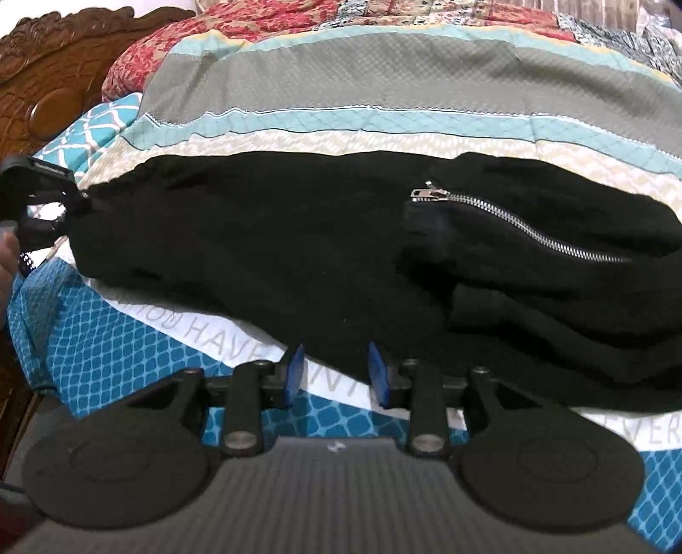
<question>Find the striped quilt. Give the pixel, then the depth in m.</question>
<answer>(384,85), 0.450 m</answer>
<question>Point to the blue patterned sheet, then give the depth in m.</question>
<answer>(107,333), 0.204 m</answer>
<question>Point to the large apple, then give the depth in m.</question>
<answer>The camera can't see the large apple from here.</answer>
